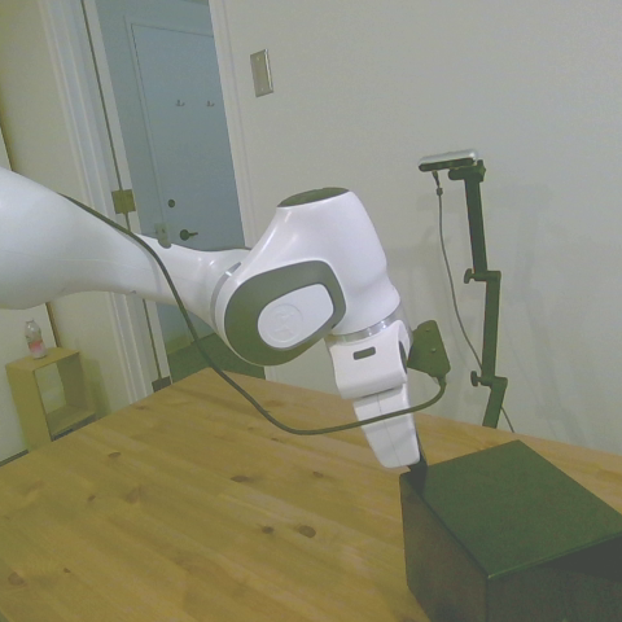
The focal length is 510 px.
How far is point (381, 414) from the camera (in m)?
0.46
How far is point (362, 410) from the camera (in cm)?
46.2
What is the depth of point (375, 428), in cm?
45.9
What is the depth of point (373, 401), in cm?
46.1
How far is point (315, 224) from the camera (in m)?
0.44
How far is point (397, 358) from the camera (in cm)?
45.7
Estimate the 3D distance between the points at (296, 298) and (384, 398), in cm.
12.3
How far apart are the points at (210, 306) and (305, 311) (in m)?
0.10
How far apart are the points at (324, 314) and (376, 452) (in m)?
0.14
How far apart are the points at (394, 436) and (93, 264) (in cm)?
30.9
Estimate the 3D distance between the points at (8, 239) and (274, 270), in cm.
19.9
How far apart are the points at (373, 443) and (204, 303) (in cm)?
20.9
